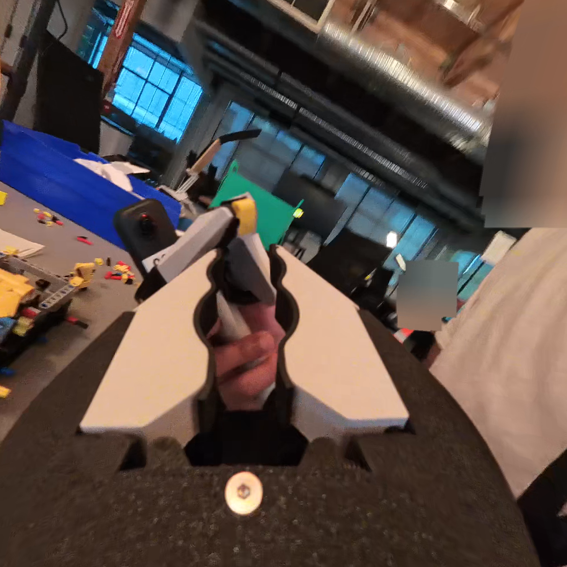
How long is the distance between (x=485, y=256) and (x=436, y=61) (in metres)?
2.364

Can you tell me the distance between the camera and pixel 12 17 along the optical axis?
3.343 m

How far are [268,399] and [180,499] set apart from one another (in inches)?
7.98

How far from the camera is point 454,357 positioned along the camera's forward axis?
0.297 m

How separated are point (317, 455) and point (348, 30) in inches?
159.86

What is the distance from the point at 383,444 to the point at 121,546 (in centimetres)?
4.8

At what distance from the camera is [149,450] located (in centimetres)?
6.1

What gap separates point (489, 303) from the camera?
11.86 inches

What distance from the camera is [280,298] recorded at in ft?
0.348

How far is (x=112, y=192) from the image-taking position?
0.500 metres

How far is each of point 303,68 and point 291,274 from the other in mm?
5920

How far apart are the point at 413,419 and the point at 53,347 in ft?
0.978

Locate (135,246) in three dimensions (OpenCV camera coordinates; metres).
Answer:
(-0.130, -0.032, 0.251)

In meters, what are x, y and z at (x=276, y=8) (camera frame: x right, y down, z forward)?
(-0.111, -2.771, 3.058)

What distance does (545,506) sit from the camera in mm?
193

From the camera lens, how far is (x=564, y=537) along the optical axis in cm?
18.2

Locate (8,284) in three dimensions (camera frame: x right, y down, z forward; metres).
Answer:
(-0.191, 0.000, 0.192)

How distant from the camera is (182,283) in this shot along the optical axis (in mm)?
103
